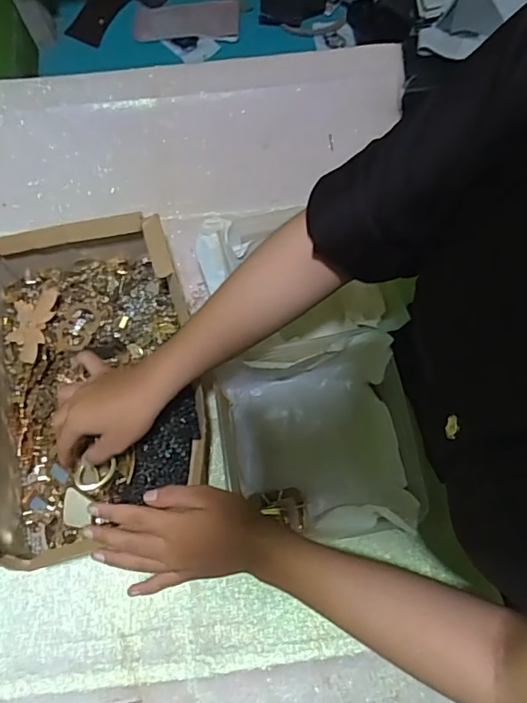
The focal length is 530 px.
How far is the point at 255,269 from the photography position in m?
0.444

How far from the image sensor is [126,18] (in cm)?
93.9

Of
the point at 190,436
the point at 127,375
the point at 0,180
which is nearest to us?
the point at 127,375

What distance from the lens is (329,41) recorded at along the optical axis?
2.989 feet

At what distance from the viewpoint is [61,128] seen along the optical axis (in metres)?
0.711

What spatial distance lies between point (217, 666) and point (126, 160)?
619 mm

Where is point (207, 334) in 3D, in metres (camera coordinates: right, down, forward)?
(-0.048, -0.015, 0.454)

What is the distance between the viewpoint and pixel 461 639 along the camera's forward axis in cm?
35.4

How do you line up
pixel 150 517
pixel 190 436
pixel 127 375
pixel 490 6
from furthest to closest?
pixel 490 6 > pixel 190 436 > pixel 127 375 > pixel 150 517

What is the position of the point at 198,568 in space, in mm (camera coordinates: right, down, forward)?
(-56, 184, 447)

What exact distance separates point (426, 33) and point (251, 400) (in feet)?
2.295

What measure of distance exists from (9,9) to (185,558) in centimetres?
91.0

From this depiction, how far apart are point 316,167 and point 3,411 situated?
489 millimetres

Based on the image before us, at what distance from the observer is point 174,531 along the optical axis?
1.417ft

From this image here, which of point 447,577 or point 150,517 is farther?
point 447,577

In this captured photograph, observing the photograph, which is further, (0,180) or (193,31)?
(193,31)

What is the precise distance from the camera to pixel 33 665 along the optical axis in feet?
1.764

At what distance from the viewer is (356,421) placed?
1.945 ft

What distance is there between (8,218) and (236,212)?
30.2cm

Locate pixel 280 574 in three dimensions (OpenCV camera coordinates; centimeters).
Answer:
(1.4, 18.2, 43.0)

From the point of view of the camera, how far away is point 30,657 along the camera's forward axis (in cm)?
54.0

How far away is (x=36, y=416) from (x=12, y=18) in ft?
2.301

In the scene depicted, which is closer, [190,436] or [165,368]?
[165,368]
